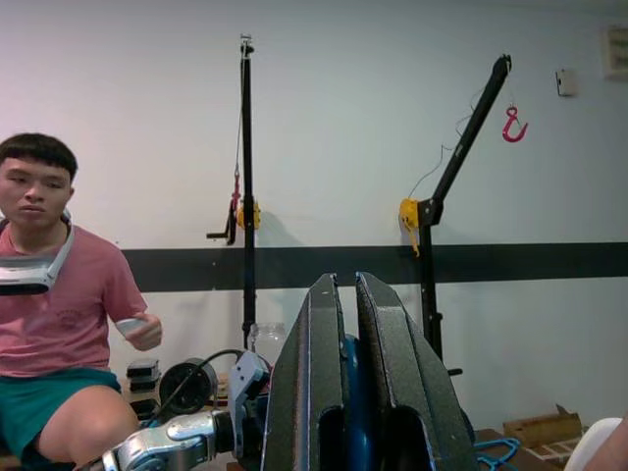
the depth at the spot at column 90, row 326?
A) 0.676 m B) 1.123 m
B) 1.123 m
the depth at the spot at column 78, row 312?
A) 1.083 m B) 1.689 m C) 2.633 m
A) 1.083 m
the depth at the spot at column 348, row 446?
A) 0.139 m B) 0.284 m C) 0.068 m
C) 0.068 m
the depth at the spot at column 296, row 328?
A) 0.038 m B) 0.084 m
B) 0.084 m
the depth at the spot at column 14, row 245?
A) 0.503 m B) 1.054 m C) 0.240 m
B) 1.054 m
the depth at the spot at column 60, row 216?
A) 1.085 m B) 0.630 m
A) 1.085 m
